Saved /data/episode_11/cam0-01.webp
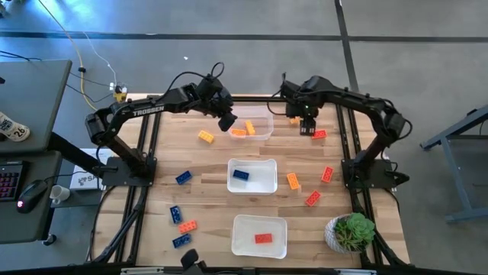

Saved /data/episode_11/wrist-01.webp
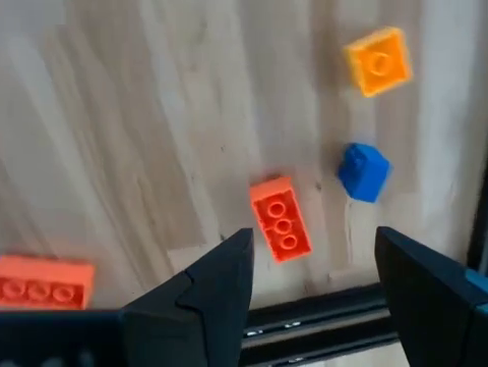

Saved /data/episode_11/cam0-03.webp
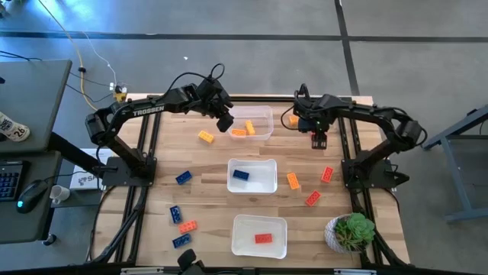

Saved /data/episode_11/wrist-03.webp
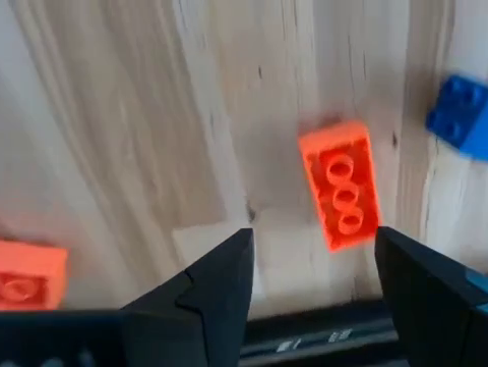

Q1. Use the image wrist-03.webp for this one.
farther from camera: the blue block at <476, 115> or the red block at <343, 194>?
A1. the red block

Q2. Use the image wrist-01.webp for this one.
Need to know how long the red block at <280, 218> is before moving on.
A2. 2.7 inches

